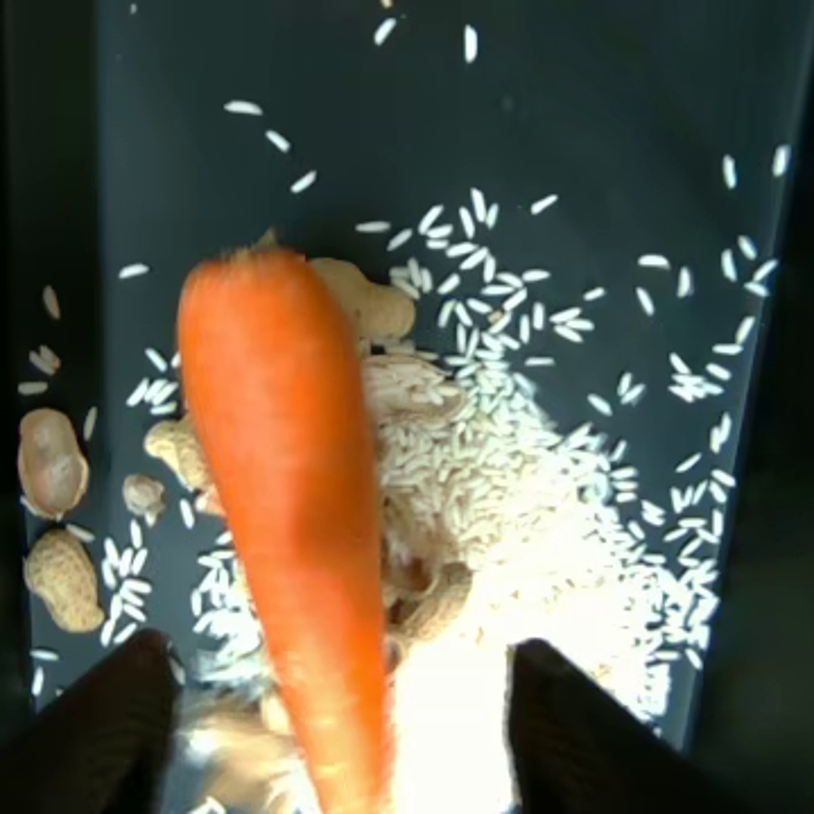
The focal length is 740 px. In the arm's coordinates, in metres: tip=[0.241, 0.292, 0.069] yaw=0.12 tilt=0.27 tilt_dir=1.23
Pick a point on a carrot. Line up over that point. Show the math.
Carrot: pixel (267, 351)
Spot straight below the gripper: (312, 551)
Gap right in the image ≈ -0.008 m
Gap up in the image ≈ 0.036 m
Image right, in the arm's axes = (cos(yaw), sin(yaw)) = (cos(0.12), sin(0.12)) = (0.993, 0.120)
Image up, in the arm's axes = (-sin(yaw), cos(yaw)) = (-0.120, 0.993)
Move = gap right × image right + gap up × image up = -0.008 × (0.993, 0.120) + 0.036 × (-0.120, 0.993) = (-0.012, 0.035) m
New position = tip + move = (0.241, 0.292) + (-0.012, 0.035) = (0.229, 0.327) m
Distance to move = √((-0.012)² + 0.035²) = 0.037 m
Lined up to begin with (within 0.02 m)? 0.037 ≥ 0.02, so no
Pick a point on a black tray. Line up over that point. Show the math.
Black tray: pixel (48, 139)
Spot straight below the gripper: (312, 551)
Gap right in the image ≈ -0.050 m
Gap up in the image ≈ 0.073 m
Image right, in the arm's axes = (cos(yaw), sin(yaw)) = (cos(0.12), sin(0.12)) = (0.993, 0.120)
Image up, in the arm's axes = (-sin(yaw), cos(yaw)) = (-0.120, 0.993)
Move = gap right × image right + gap up × image up = -0.050 × (0.993, 0.120) + 0.073 × (-0.120, 0.993) = (-0.058, 0.066) m
New position = tip + move = (0.241, 0.292) + (-0.058, 0.066) = (0.183, 0.358) m
Distance to move = √((-0.058)² + 0.066²) = 0.088 m
Lined up to begin with (within 0.02 m)? 0.088 ≥ 0.02, so no
